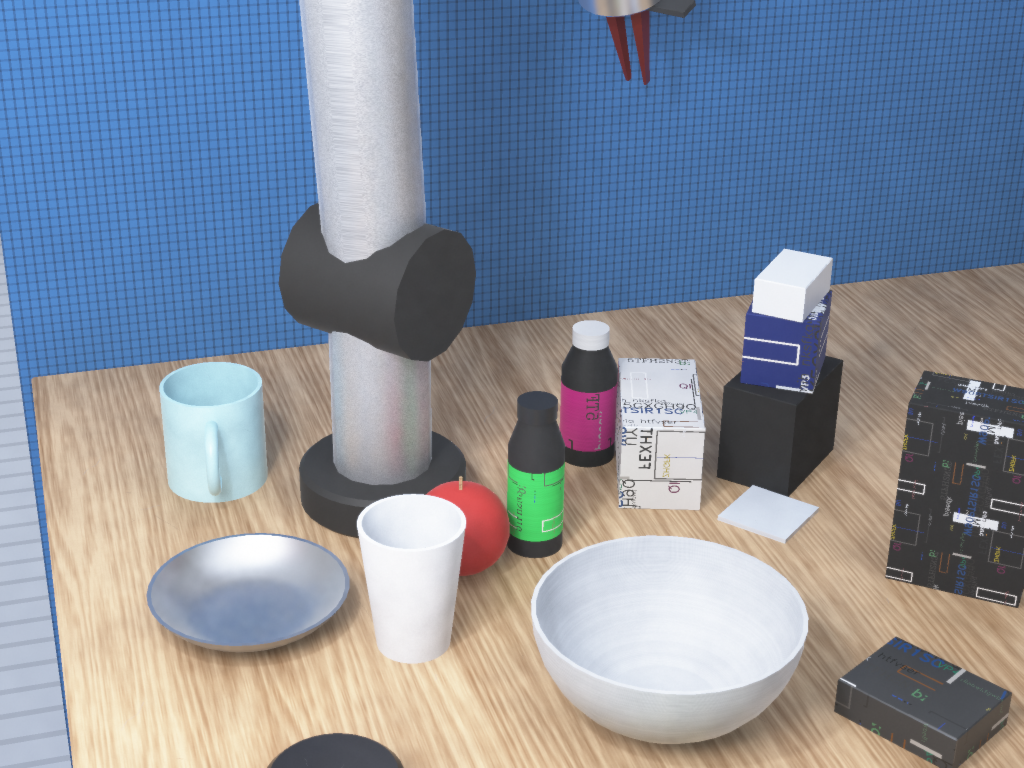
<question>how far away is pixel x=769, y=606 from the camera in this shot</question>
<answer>114 cm.</answer>
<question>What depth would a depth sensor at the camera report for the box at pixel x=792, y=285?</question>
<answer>131 cm.</answer>
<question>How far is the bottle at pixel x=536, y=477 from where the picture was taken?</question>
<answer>125 cm.</answer>
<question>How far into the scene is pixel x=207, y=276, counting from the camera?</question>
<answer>155 cm.</answer>
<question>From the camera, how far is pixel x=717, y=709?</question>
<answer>103 cm.</answer>
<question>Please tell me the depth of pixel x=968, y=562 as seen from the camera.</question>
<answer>123 cm.</answer>
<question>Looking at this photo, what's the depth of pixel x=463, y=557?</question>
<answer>123 cm.</answer>
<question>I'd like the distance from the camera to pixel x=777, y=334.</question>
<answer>133 cm.</answer>
